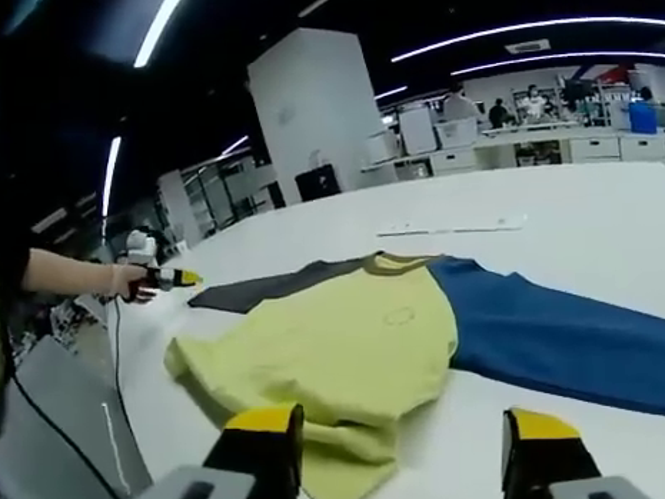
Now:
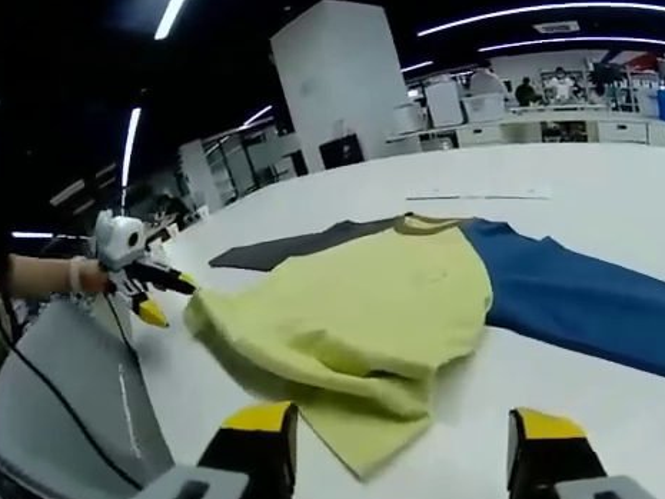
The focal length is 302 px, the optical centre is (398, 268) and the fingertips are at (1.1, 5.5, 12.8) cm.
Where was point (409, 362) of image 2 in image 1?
[372, 412]
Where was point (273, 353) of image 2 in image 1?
[248, 402]
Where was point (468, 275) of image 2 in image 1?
[434, 316]
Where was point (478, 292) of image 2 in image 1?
[443, 335]
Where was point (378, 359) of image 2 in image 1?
[343, 409]
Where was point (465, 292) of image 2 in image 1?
[431, 335]
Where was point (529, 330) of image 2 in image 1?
[494, 372]
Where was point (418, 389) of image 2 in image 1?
[383, 436]
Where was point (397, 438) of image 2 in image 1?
[366, 482]
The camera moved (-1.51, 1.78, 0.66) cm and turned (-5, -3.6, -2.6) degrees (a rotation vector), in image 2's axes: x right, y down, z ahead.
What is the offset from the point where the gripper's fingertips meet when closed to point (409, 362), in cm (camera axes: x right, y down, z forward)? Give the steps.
Same point in image 1: (372, 412)
Lens distortion: too large to triangulate
Depth by eye ≈ 17.9 cm
Right of the camera = (x − centre x) × depth / focal length = (409 − 398) × 17.9 / 302 = 0.7 cm
Down from the camera = (y − centre y) × depth / focal length = (362 − 268) × 17.9 / 302 = 5.6 cm
Offset = (right, down, depth) − fingertips = (0.7, 5.6, 17.9) − (1.1, 5.5, 12.8) = (-0.4, 0.1, 5.1) cm
If I closed now, would that point be between the fingertips? no
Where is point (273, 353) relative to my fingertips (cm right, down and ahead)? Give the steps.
Same point in image 1: (248, 402)
Lens distortion: too large to triangulate
Depth by eye ≈ 22.3 cm
Right of the camera ≈ -10.1 cm
Down from the camera ≈ 6.9 cm
Offset = (right, down, depth) − fingertips = (-10.1, 6.9, 22.3) − (1.1, 5.5, 12.8) = (-11.2, 1.4, 9.5) cm
If I closed now, would that point be between the fingertips? no
